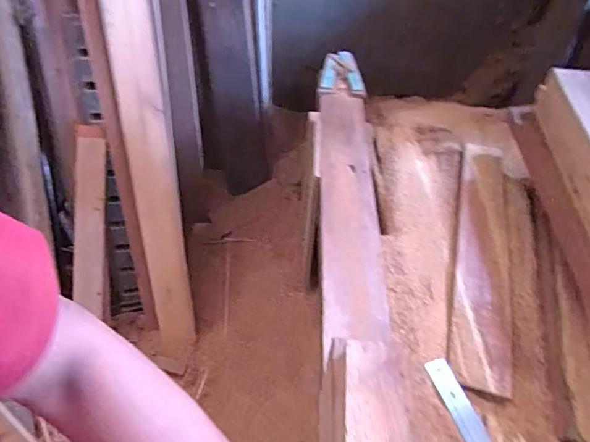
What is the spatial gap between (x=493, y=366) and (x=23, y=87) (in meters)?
1.46

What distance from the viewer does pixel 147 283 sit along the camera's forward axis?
1572 millimetres

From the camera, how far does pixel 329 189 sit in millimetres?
1207

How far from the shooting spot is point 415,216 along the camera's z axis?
121.4cm

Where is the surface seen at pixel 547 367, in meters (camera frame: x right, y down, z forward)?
(0.478, 0.277, 0.887)

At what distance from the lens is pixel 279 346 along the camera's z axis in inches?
63.67

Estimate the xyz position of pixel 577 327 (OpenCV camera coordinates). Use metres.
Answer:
(0.567, 0.214, 0.942)

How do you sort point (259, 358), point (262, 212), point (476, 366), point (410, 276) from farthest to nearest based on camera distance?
point (262, 212), point (259, 358), point (410, 276), point (476, 366)

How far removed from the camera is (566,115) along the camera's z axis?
4.058 feet

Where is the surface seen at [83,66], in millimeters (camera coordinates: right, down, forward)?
(-595, -436, 1323)

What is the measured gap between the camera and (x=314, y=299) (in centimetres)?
167.8

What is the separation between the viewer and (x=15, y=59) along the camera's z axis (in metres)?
1.39

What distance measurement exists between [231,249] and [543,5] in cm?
197.7

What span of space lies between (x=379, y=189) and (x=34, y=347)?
1.13 meters

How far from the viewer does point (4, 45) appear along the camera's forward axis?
1.38 metres

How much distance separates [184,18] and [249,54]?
15.03 inches

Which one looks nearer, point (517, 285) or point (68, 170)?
point (517, 285)

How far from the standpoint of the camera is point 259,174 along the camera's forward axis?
2123mm

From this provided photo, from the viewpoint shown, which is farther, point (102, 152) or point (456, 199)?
point (102, 152)

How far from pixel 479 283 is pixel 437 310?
0.458 feet

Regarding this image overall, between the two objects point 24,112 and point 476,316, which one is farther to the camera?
point 24,112

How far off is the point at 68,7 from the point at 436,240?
115.1cm

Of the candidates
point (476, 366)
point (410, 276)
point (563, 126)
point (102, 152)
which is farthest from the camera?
point (102, 152)
